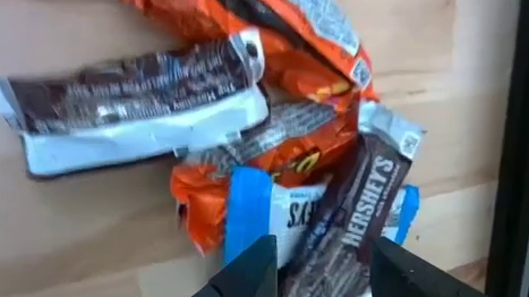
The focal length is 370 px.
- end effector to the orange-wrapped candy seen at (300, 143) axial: 2.0 cm.
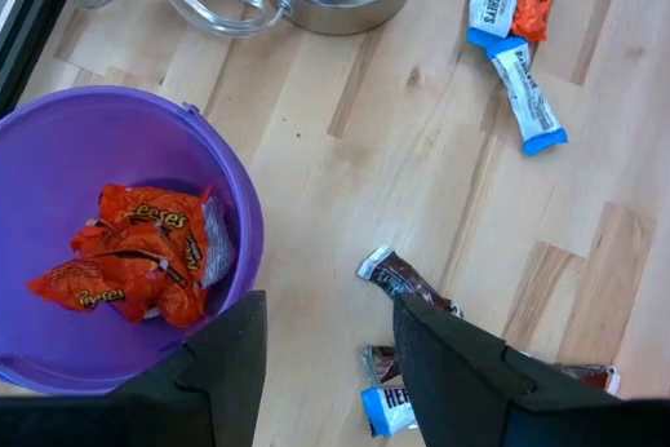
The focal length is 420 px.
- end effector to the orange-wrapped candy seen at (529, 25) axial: 25.4 cm.
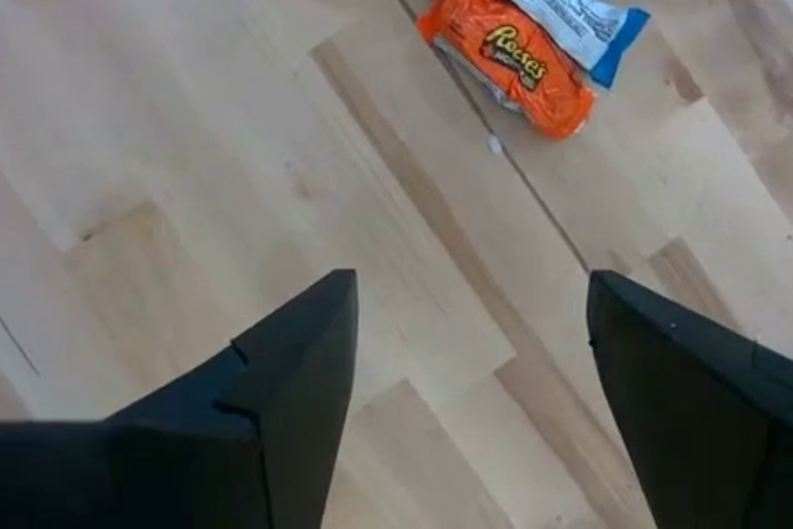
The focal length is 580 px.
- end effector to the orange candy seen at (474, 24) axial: 14.3 cm.
